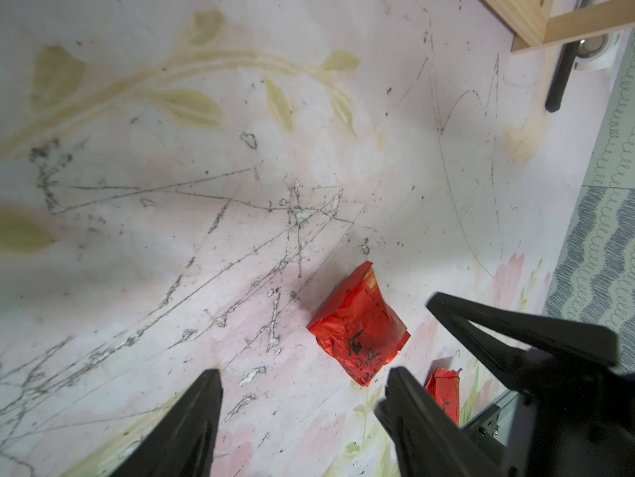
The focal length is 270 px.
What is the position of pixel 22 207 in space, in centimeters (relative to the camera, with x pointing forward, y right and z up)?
(8.7, -10.2, 1.0)

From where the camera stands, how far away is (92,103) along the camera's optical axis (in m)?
0.091

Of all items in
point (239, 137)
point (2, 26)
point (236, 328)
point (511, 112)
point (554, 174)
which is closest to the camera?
point (2, 26)

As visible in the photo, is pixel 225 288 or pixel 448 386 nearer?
pixel 225 288

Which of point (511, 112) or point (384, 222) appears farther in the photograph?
point (511, 112)

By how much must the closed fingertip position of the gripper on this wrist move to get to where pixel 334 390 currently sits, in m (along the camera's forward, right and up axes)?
(0.120, 0.017, -0.064)

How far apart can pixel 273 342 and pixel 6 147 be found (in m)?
0.144

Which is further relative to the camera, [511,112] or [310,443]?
[511,112]

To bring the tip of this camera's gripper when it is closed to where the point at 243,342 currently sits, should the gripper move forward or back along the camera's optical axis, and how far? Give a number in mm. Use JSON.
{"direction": "forward", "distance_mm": 58}

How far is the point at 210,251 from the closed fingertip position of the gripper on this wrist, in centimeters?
7.3

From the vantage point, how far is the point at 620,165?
55.2cm

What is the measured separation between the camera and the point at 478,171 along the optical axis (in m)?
0.276

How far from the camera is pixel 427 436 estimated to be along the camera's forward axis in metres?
0.070

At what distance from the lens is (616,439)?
0.398 ft

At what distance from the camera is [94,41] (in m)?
0.088

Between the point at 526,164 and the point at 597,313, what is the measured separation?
1.459ft

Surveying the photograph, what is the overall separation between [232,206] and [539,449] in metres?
0.198

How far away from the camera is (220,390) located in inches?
3.91

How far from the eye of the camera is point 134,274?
11.2cm

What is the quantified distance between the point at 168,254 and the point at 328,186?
3.75 inches

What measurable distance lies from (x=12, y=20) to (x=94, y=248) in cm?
7.1

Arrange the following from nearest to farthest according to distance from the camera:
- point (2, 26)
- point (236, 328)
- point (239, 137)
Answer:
point (2, 26) < point (239, 137) < point (236, 328)

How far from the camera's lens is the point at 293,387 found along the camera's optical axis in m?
0.187

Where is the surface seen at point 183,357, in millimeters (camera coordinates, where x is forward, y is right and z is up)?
(135, -69, -57)

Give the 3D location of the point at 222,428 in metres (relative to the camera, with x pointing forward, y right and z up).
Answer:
(0.160, -0.058, -0.106)

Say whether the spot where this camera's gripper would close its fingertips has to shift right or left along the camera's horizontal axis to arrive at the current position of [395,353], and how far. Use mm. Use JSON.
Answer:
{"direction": "right", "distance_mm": 58}

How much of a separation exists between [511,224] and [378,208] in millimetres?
266
